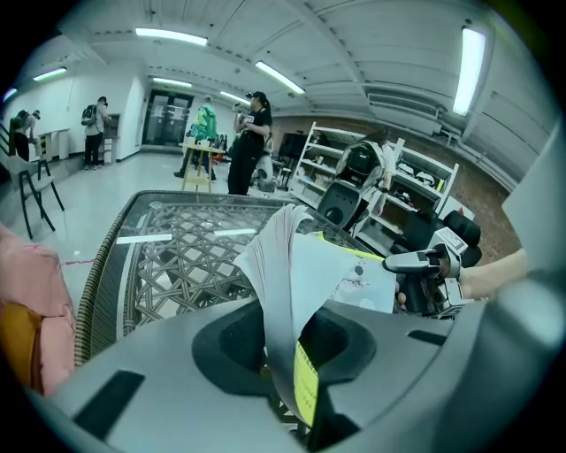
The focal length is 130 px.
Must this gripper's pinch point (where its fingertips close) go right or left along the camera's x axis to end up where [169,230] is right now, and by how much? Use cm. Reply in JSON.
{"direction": "left", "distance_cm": 22.1}

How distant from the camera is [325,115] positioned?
3004 millimetres

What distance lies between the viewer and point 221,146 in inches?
166.15

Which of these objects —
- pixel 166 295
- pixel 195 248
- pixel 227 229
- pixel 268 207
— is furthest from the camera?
pixel 268 207

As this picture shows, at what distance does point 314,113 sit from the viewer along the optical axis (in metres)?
3.18

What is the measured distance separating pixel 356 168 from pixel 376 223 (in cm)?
172.6

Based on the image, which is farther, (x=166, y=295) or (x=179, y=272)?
(x=179, y=272)

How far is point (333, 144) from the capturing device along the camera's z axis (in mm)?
2934

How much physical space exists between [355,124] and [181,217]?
3979 mm

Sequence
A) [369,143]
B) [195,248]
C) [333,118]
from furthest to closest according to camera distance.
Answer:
1. [333,118]
2. [369,143]
3. [195,248]

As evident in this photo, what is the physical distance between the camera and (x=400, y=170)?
5.540 feet

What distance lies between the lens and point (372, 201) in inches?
79.53

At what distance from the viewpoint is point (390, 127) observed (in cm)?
201.1

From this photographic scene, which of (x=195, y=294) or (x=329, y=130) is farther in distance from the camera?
(x=329, y=130)

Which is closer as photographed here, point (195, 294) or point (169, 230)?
point (195, 294)

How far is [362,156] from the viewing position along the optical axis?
975 mm

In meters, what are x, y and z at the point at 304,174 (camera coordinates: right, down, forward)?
(0.590, -1.399, 3.275)

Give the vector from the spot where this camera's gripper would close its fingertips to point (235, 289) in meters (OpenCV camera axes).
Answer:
(-0.073, 0.032, 0.062)

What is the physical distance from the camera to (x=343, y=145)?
2.78 m

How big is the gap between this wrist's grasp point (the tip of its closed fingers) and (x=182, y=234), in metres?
0.23

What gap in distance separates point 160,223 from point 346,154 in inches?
52.63

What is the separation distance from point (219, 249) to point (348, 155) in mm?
1292

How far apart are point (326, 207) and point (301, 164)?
246.4 centimetres

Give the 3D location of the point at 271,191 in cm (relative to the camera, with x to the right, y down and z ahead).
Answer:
(-27.0, -93.7, 327.1)

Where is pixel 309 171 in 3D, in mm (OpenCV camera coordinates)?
(700, -1481, 3226)

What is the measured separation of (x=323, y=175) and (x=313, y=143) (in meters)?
0.84

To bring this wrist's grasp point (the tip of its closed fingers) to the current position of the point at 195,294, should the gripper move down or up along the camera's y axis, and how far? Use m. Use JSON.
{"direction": "down", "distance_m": 0.030}
